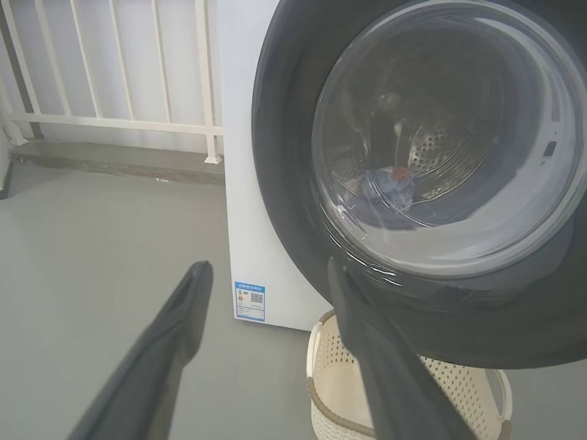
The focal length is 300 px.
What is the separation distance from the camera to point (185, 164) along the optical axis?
1460 millimetres

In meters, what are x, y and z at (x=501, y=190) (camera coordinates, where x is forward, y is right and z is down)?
(0.484, 0.333, -0.047)

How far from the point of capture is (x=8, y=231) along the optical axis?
101.7 centimetres

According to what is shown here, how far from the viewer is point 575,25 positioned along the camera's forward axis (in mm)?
333

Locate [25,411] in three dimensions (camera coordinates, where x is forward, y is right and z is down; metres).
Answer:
(0.480, -0.486, 0.349)

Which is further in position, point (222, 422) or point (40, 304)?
point (40, 304)

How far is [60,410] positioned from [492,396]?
0.742 metres

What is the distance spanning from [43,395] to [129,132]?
4.380ft

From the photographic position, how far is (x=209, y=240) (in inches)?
40.73

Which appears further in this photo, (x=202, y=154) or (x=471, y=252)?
(x=202, y=154)

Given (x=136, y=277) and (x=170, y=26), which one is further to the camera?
(x=170, y=26)

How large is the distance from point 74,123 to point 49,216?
1.974 ft

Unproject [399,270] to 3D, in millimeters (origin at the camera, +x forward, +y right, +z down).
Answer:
(524, 187, 89)

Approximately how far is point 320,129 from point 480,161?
10.23 inches

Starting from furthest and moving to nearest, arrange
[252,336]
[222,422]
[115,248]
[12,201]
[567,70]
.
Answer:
[12,201] → [115,248] → [252,336] → [222,422] → [567,70]

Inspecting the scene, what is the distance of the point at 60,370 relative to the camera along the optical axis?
0.561 meters

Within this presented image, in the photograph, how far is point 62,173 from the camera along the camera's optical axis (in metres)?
1.542

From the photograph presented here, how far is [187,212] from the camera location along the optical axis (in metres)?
1.212

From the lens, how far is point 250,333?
68.3 centimetres

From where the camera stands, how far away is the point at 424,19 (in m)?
0.386

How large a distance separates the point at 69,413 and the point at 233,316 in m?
0.366

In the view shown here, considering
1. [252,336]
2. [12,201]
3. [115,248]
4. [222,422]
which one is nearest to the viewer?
[222,422]

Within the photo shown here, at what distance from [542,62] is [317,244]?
39.4cm
